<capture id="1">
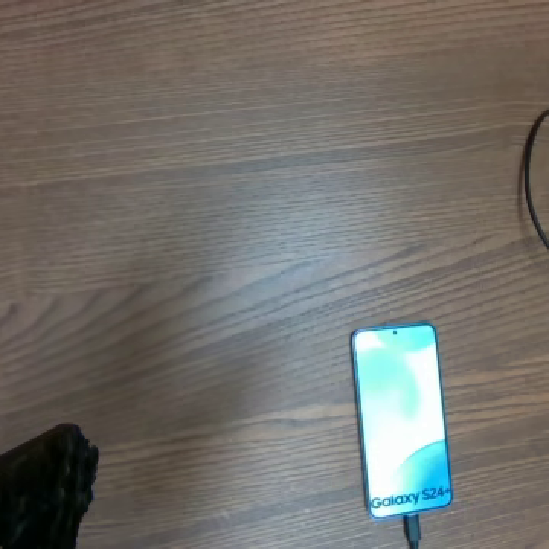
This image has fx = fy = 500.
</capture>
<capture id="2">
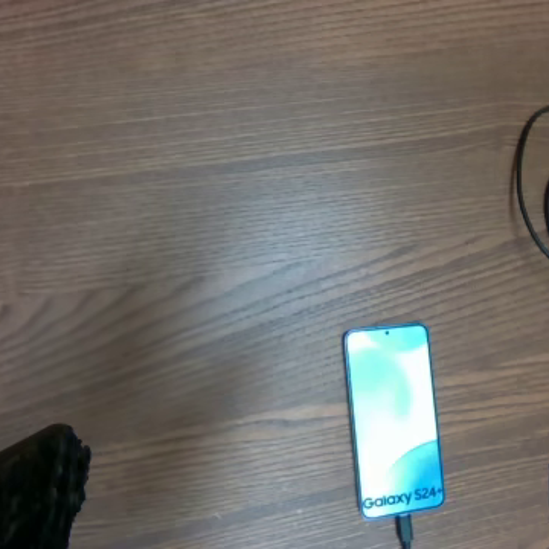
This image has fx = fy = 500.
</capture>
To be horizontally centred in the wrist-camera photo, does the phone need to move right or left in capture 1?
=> Left
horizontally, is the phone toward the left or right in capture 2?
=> Right
